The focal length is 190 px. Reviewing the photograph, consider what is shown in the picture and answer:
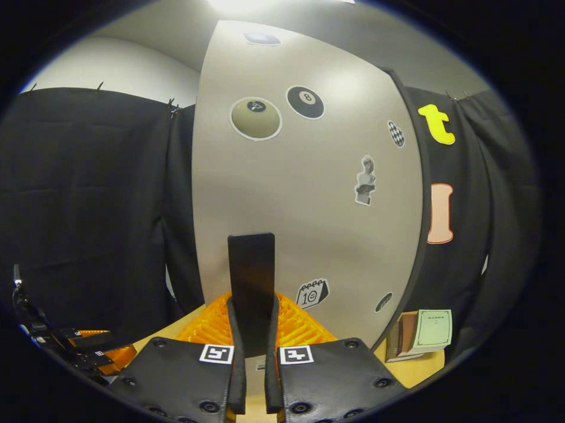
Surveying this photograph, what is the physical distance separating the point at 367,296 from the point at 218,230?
0.230 m

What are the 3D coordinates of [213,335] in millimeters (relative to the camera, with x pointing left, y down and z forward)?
(34, 77, 76)

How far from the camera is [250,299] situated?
0.394ft

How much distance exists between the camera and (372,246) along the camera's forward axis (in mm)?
212

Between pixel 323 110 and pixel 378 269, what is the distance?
23.2 cm

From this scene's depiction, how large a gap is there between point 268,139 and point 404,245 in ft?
0.839

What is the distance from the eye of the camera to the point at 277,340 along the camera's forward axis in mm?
78

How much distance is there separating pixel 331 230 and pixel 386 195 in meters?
0.105

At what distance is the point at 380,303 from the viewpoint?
0.246m

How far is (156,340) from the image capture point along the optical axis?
53mm

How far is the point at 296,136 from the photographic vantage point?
15.1 cm

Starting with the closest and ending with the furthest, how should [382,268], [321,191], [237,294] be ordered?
[237,294] → [321,191] → [382,268]

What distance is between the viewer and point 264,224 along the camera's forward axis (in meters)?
0.147

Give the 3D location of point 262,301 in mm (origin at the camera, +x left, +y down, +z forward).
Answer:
(13, 75, 122)

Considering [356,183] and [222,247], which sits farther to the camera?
[356,183]

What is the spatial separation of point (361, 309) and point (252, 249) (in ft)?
0.727

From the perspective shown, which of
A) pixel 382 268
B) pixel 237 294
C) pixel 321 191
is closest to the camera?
pixel 237 294

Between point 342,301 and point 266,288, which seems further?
point 342,301

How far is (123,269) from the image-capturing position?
0.366 meters

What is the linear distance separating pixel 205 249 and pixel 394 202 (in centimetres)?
23.3

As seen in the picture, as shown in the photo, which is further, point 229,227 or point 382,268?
point 382,268

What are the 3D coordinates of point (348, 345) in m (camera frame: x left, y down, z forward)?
(-0.035, 0.071, 0.064)

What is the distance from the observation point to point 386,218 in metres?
0.219
